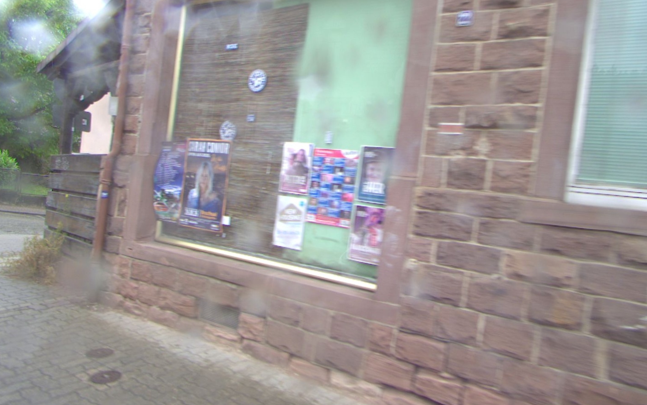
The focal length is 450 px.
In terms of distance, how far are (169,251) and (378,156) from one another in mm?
2228

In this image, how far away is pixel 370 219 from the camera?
3.45 m

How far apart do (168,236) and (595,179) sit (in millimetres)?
3865

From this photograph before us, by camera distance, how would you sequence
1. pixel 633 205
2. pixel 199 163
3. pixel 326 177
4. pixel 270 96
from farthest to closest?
pixel 199 163, pixel 270 96, pixel 326 177, pixel 633 205

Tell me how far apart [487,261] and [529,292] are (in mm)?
291

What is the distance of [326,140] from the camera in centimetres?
370

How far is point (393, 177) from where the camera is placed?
10.7 feet

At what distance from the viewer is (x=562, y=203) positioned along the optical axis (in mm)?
2608

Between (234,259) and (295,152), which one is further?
(234,259)

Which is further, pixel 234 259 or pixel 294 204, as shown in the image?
pixel 234 259

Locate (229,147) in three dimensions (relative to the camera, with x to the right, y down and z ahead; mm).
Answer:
(-886, -495, 4274)

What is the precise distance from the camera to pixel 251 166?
419cm

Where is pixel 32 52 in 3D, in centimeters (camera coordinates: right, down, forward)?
(-1446, -717, 2293)

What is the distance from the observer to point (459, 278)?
2.83 meters

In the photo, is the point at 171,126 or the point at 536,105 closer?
the point at 536,105

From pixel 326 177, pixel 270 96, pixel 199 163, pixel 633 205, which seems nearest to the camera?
pixel 633 205

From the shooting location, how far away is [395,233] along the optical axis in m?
3.11

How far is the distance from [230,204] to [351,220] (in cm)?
131

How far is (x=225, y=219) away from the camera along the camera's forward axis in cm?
424

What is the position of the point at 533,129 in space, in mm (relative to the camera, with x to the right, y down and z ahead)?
(1273, -426, 2716)

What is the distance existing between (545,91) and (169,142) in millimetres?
3453

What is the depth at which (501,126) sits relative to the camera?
9.16 feet

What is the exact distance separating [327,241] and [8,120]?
2699 centimetres
